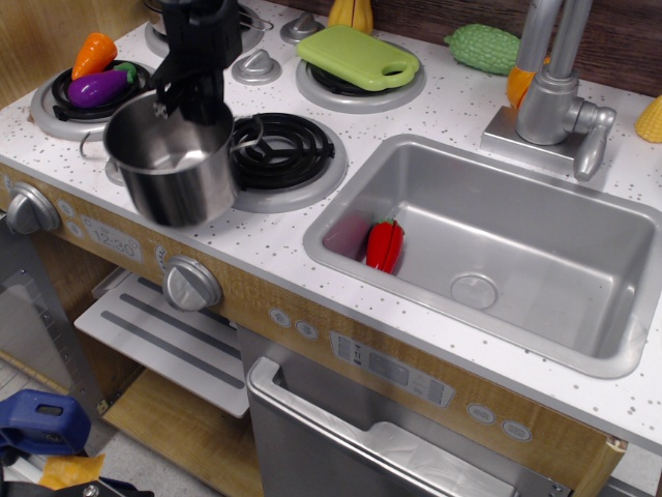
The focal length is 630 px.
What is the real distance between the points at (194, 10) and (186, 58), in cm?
3.9
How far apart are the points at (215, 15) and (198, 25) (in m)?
0.019
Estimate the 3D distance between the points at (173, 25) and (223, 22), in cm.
3.9
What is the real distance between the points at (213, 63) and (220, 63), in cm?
0.5
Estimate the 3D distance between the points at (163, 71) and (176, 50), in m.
0.024
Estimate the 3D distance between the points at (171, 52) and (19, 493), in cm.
31.2
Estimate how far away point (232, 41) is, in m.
0.444
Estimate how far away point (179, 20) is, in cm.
43.2
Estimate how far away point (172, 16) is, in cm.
43.2
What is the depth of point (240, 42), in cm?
45.5
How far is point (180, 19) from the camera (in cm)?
43.1
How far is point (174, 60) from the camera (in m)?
0.449
